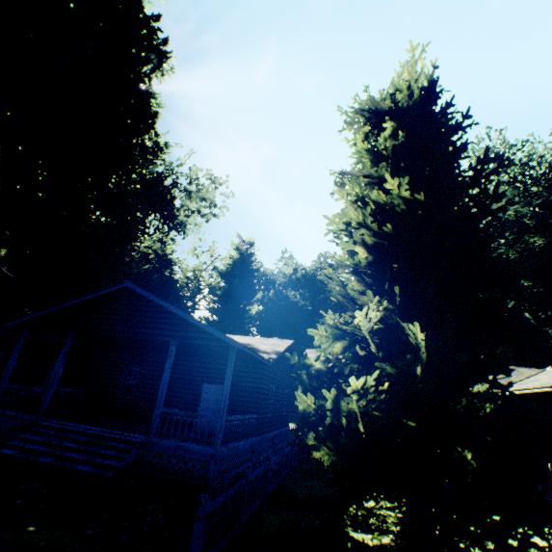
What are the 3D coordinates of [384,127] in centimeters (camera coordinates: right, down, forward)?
(340, -464, 960)

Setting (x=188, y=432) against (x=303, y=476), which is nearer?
(x=303, y=476)

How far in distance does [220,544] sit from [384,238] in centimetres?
673

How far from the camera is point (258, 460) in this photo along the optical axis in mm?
8411

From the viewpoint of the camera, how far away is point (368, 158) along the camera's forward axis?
867 centimetres

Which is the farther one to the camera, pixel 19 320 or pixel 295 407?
pixel 295 407

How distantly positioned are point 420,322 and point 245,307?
3507cm

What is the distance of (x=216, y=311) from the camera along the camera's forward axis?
141 ft

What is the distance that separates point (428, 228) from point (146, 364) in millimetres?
16065

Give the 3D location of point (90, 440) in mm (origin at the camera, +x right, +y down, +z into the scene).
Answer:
(-6431, 5686, 10673)

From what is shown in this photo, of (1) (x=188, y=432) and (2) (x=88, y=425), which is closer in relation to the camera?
(2) (x=88, y=425)

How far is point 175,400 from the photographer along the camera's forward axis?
16334mm

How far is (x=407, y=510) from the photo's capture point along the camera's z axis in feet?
18.3

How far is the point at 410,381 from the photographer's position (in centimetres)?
606

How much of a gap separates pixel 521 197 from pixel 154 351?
3018cm

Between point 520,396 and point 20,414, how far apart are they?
23.0 metres

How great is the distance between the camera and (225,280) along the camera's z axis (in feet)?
148

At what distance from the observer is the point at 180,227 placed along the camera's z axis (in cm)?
3057

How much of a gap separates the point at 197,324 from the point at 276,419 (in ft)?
36.8

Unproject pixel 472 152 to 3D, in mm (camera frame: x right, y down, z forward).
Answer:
(18355, -11544, 28896)

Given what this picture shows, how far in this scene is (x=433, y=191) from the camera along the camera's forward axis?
7.73 meters

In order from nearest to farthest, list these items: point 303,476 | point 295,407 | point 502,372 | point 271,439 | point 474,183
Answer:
point 502,372
point 474,183
point 303,476
point 271,439
point 295,407

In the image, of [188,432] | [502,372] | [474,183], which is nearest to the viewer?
[502,372]
